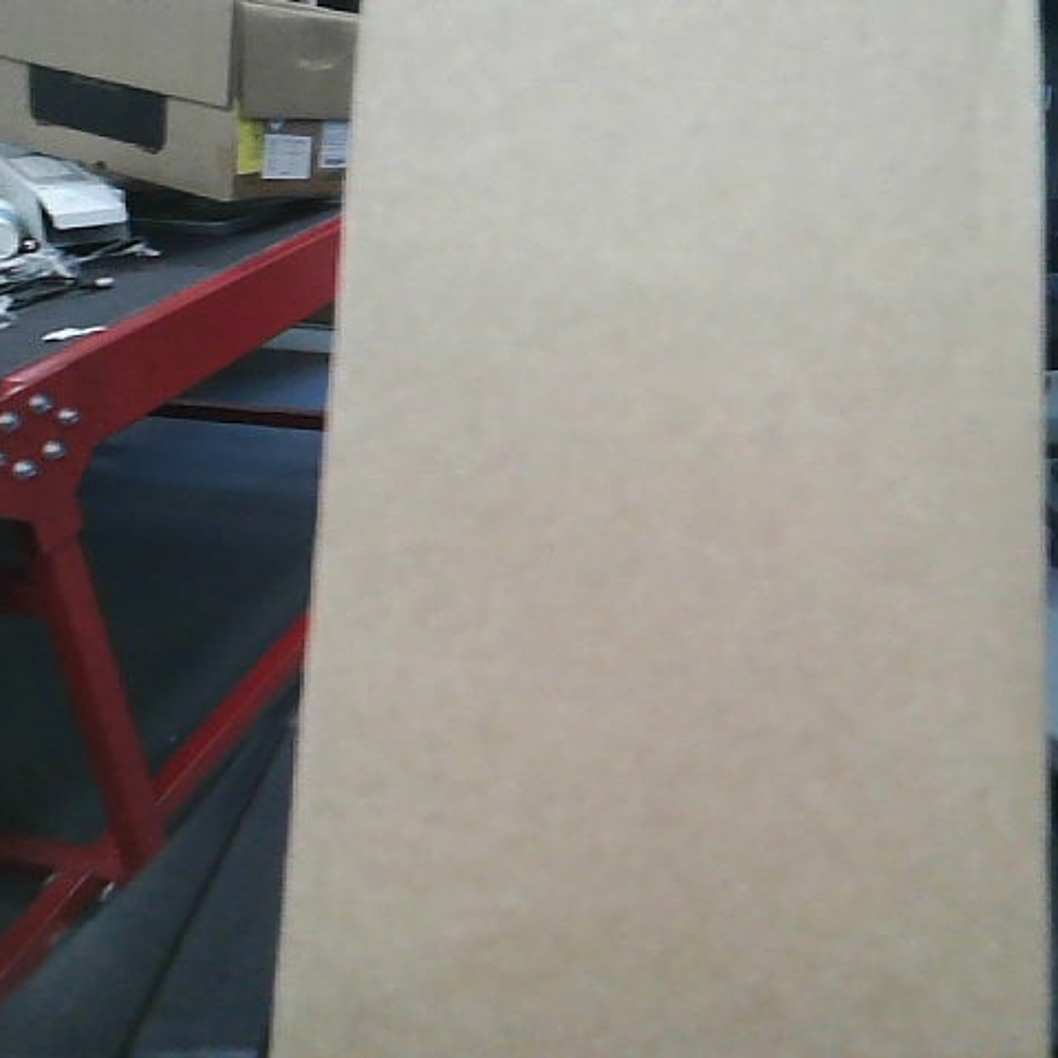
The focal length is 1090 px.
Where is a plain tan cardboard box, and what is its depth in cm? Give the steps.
Position in the image: (675, 739)
Edges: (320, 529), (1039, 529)
Span in the image = 1039 - 320 = 719 px
True span ≈ 5.1 cm
Depth = focal length · true span / span in the image = 1090 · 5.1 / 719 = 7.7 cm
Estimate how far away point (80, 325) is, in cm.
102.2
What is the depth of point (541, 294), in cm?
8.1
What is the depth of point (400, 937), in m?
0.073
